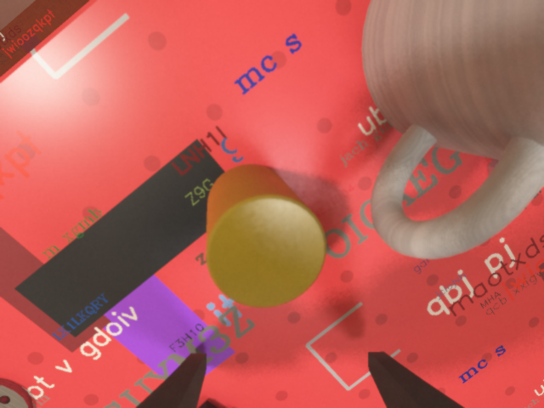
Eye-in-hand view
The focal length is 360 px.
Assess if the cylinder near (261, 238) is at a larger distance from the camera than the spot at pixel (373, 295). Yes or no?
no
Estimate, in the real 3D scene, the distance from the mug near (457, 104) to the cylinder near (261, 238). In mm, please. Just the number.
60
Pick the farther one: the spot at pixel (535, 211) or the mug near (457, 104).
spot at pixel (535, 211)
What is the distance between the spot at pixel (118, 211) and the spot at pixel (479, 389), measured point to point, in mm? Just the number.
195
